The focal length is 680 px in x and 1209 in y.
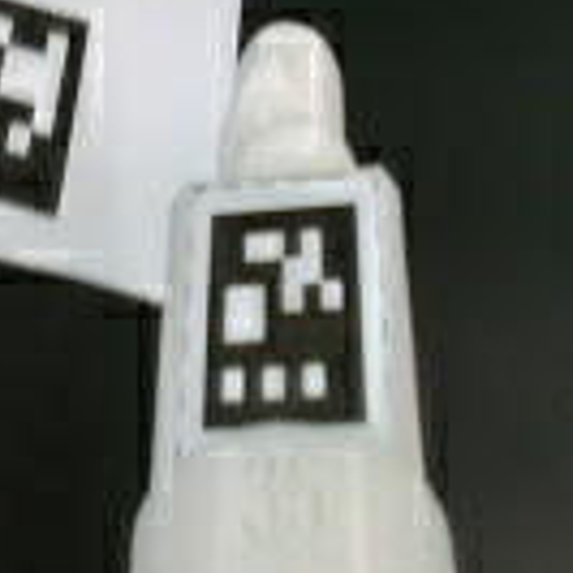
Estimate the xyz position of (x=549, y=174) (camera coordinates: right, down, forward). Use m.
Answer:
(0.090, -0.021, 0.241)

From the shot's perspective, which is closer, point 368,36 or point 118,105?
point 118,105

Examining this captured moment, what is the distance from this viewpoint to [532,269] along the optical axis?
0.742ft

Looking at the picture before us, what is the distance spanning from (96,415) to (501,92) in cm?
15.7

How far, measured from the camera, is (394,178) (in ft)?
0.751

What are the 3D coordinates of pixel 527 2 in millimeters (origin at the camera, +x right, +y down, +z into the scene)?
(91, -60, 268)

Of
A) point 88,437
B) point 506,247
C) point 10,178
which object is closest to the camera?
point 88,437

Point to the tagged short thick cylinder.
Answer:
[282, 303]

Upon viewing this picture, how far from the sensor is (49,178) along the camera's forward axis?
203 mm

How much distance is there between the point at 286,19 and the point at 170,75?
0.045 metres

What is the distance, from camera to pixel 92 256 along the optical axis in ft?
0.647

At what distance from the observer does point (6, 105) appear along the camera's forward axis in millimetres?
209

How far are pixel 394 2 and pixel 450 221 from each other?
0.057m

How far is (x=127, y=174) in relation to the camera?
20.9cm

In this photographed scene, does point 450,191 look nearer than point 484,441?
No

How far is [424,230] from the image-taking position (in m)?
0.224

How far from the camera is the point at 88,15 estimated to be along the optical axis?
227mm

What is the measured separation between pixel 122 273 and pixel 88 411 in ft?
0.089
